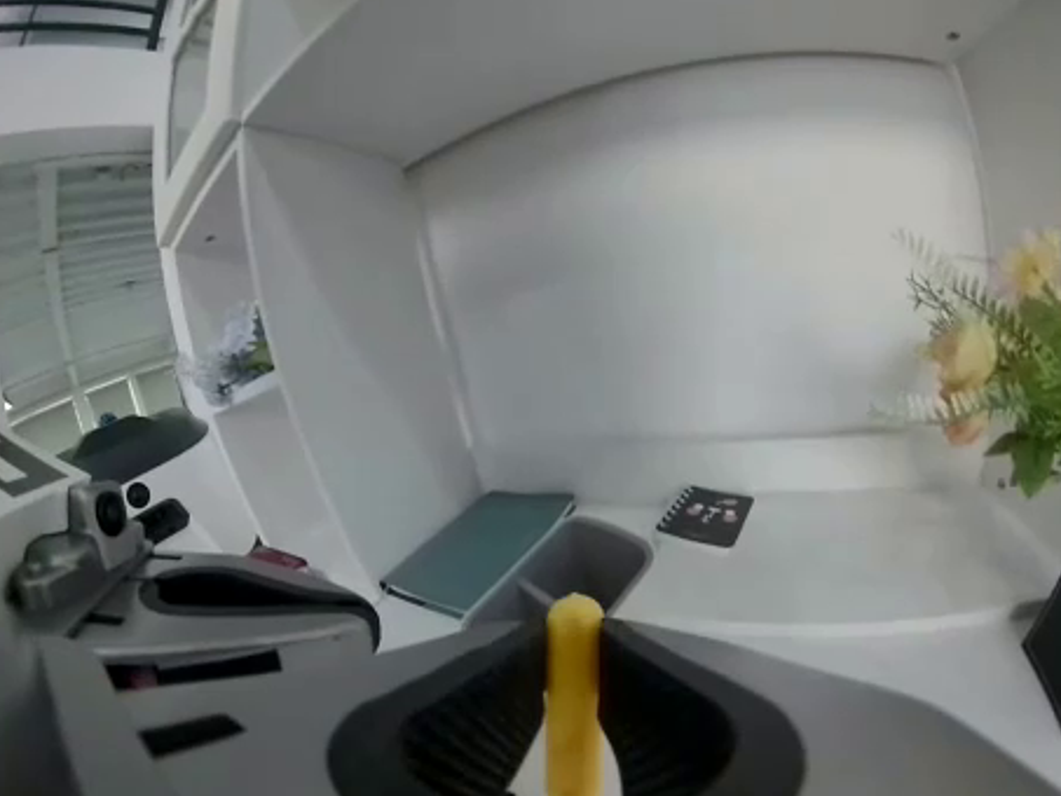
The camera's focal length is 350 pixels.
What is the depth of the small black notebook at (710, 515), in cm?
37.3
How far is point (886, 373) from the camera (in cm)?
31.7
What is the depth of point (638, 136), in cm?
31.0
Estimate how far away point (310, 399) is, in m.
0.29
